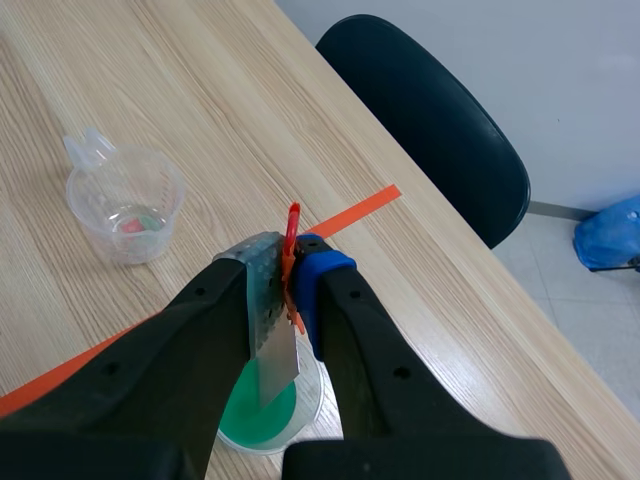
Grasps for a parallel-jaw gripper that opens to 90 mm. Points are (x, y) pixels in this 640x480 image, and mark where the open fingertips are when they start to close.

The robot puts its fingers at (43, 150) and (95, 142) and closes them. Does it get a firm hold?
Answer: No

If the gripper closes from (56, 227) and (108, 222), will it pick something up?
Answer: Yes

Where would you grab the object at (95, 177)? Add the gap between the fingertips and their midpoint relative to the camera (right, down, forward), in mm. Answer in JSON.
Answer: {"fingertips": [[52, 220], [109, 211]], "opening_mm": 45, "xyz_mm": [-216, -20, 344]}

